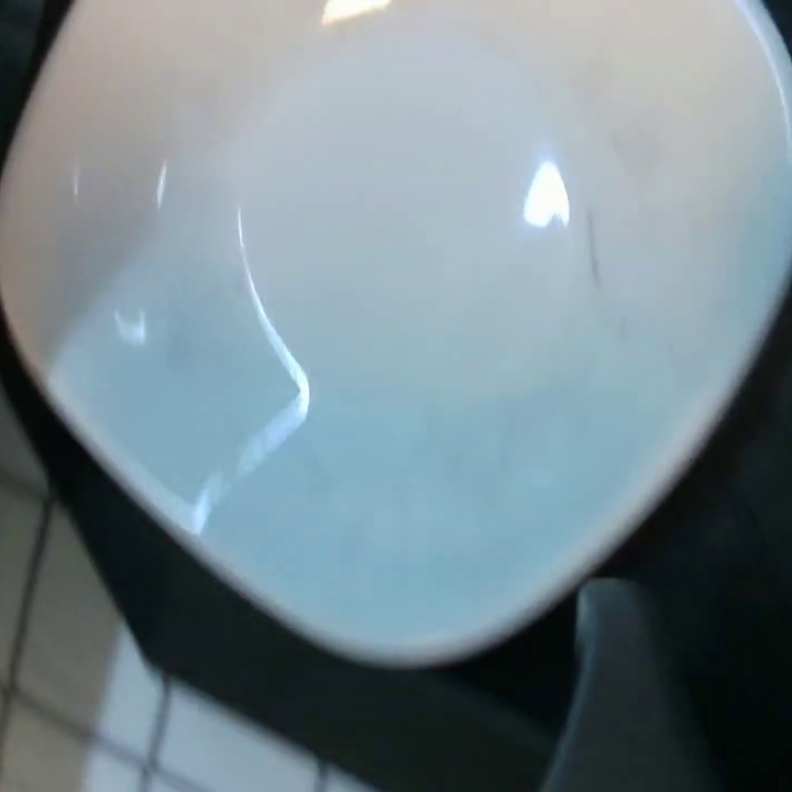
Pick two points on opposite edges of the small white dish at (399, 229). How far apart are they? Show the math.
Actual span ≈ 12.2 cm
Edge pixels: (11, 332), (766, 332)
Span in the image = 766 - 11 = 755 px
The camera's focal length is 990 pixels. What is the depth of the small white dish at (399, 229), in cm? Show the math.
Distance = focal length · actual span / span in the image = 990 · 12.2 / 755 = 16.0 cm
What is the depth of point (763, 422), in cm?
16.2
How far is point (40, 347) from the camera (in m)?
0.171
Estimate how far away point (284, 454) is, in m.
0.177
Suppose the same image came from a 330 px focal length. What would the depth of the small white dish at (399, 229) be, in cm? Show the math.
Distance = focal length · actual span / span in the image = 330 · 12.2 / 755 = 5.3 cm
